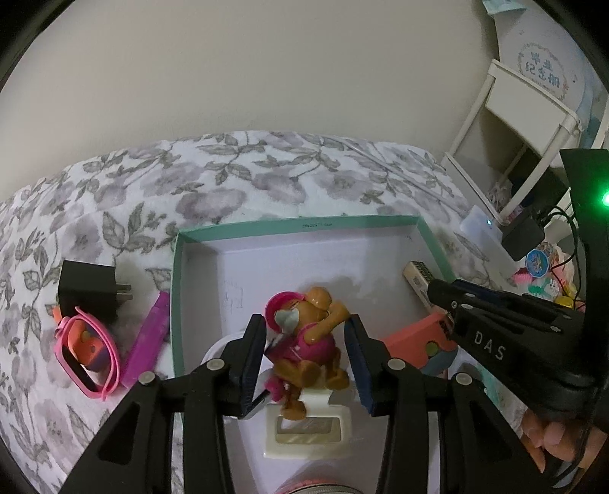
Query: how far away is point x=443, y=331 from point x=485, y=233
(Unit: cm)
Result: My estimate is 21.1 centimeters.
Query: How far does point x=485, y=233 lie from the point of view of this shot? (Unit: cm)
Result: Estimated at 25.2 centimeters.
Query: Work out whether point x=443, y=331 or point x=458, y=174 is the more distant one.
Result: The more distant is point x=458, y=174.
